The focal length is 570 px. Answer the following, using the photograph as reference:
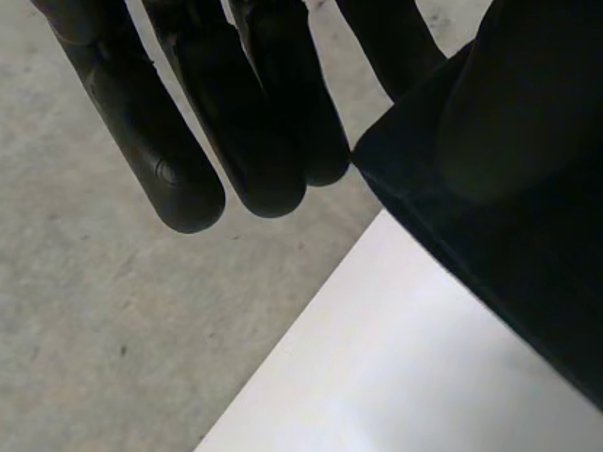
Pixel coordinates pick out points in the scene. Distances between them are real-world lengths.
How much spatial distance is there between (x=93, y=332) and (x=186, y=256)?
95 millimetres

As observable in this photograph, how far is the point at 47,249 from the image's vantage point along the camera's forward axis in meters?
0.467

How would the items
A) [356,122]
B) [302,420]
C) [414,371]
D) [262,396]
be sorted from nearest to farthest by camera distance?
[414,371] → [302,420] → [262,396] → [356,122]

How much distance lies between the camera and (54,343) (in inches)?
18.44

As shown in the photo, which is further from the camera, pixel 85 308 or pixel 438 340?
pixel 85 308

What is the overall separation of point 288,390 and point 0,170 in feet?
0.921

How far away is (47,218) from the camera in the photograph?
46.7 cm

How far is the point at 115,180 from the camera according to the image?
48.1 cm

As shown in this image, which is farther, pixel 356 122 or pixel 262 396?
pixel 356 122

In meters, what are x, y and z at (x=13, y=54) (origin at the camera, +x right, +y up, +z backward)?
(-0.226, 0.135, -0.462)

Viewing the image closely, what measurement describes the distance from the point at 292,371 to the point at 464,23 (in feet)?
1.250

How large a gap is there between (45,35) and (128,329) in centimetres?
24.6

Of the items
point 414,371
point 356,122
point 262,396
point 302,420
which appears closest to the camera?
point 414,371

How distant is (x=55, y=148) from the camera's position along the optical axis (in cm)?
47.0

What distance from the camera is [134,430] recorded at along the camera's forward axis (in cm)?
48.3

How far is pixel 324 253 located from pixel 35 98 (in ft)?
0.890

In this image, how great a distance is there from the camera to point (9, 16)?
0.462 meters

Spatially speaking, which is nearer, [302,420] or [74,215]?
[302,420]

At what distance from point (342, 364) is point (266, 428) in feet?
0.254

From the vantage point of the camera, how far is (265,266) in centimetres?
51.1

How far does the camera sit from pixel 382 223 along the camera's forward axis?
500mm

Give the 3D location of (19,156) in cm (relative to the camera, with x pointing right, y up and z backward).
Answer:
(-22.1, 5.5, -46.3)

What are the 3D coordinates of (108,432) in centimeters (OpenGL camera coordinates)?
(-15.7, -16.9, -47.8)
